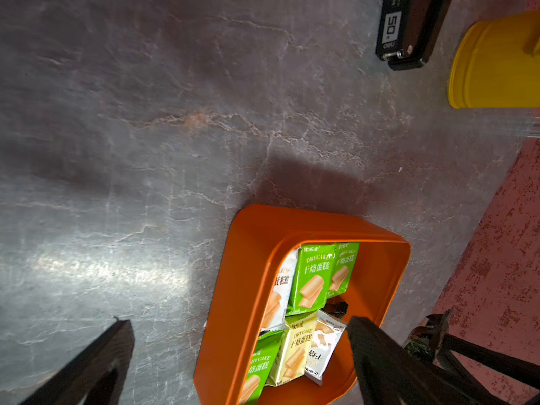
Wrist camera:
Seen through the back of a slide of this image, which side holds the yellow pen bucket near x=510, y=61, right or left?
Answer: left
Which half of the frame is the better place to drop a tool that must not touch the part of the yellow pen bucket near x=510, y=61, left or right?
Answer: left
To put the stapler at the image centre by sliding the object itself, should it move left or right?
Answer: left
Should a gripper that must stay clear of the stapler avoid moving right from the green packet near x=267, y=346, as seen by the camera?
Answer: yes
